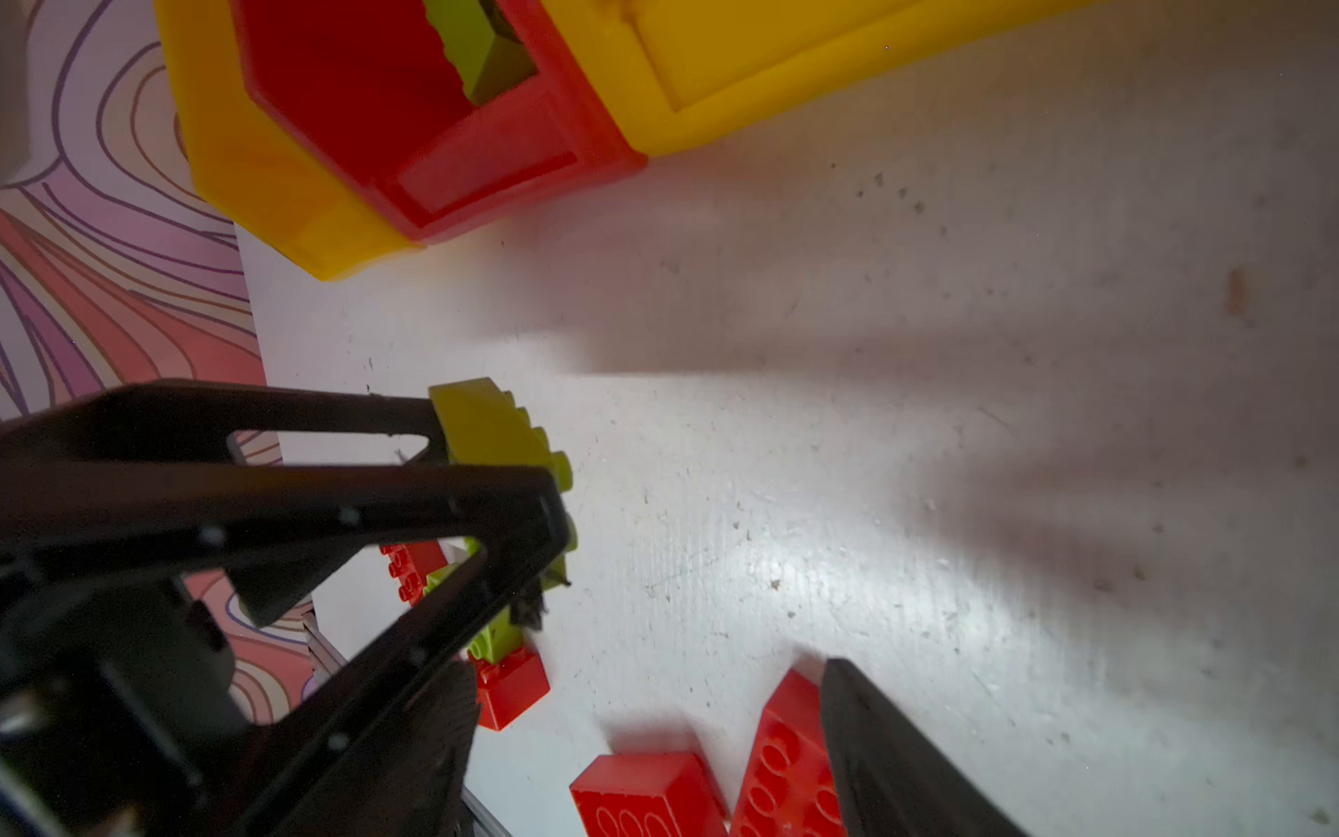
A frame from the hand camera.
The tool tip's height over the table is 67 mm.
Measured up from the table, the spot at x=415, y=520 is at 98 mm.
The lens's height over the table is 127 mm.
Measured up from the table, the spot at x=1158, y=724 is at 0 mm.
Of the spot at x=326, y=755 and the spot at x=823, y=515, the spot at x=823, y=515 is lower.
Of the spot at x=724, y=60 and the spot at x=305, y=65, the spot at x=305, y=65 is higher.
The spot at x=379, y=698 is 107 mm above the table.
